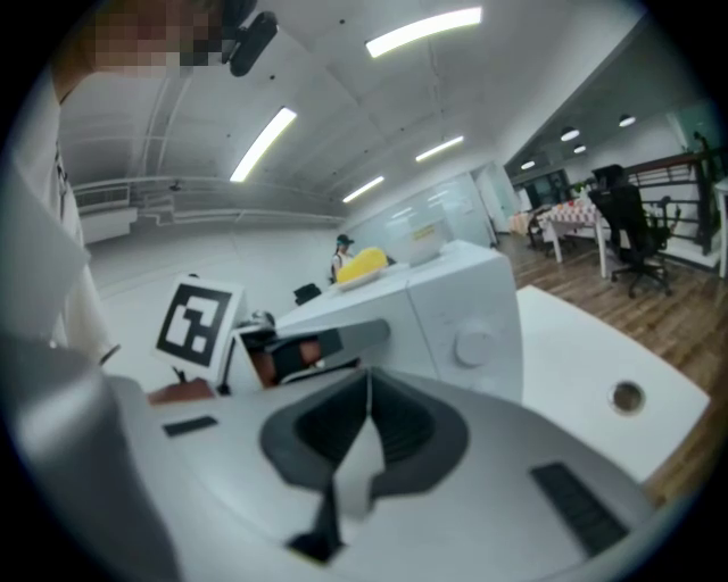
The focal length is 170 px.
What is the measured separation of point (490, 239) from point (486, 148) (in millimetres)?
2634

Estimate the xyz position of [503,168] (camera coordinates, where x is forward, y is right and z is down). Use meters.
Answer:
(3.451, 3.739, -3.274)

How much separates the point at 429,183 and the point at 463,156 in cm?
129.9

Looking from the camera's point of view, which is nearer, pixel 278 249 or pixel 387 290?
pixel 387 290

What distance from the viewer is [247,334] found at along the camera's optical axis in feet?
0.291

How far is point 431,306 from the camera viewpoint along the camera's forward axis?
160 millimetres

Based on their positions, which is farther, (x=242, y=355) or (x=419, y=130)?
(x=419, y=130)

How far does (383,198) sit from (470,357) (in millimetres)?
5651

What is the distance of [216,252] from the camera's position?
2.427 m

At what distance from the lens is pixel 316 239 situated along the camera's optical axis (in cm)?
476.5

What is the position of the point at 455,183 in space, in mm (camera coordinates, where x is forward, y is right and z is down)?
(4154, 2483, -2944)

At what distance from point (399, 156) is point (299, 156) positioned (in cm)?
295.6

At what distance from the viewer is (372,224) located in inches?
209.32

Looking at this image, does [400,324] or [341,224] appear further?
[341,224]

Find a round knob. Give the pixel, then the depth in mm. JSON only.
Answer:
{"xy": [471, 340], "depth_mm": 147}

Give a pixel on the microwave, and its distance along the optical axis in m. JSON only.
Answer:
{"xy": [438, 301], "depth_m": 0.157}

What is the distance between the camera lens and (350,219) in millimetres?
5560

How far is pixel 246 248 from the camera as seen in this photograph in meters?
2.945

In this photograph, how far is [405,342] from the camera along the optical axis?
7.29 inches
